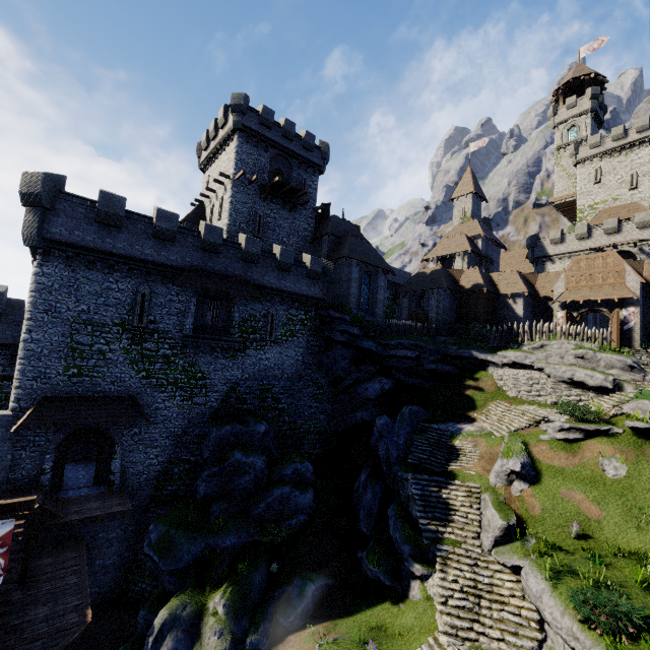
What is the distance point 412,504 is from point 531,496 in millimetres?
6218

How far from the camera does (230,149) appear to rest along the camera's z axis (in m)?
31.9

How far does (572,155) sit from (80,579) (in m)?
72.2

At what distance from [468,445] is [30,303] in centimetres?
2761

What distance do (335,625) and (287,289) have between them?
69.2 feet

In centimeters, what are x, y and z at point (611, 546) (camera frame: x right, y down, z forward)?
(1259, 974, 1426)

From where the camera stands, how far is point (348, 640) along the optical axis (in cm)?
1396

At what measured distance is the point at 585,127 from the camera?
52031mm

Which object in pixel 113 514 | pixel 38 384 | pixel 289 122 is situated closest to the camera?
pixel 38 384

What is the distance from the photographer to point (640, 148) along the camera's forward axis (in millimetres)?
44688

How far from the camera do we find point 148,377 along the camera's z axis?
68.2 feet

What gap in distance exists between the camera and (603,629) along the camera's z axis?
987cm

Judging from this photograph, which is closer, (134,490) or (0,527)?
(0,527)

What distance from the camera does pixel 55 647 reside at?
11.8 metres

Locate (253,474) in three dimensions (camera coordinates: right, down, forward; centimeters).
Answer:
(-460, 961, 2086)

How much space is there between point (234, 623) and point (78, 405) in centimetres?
1384

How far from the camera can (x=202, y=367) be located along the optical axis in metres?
22.9

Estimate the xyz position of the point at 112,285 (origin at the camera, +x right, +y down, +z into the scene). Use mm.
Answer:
(-12879, -2367, 19672)

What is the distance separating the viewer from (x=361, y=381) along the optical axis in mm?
29438

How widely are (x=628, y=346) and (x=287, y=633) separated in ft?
110

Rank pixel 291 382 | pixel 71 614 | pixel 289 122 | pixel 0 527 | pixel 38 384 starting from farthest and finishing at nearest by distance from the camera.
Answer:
pixel 289 122 → pixel 291 382 → pixel 38 384 → pixel 71 614 → pixel 0 527

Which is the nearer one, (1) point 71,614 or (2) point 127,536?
(1) point 71,614

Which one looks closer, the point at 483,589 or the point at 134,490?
the point at 483,589
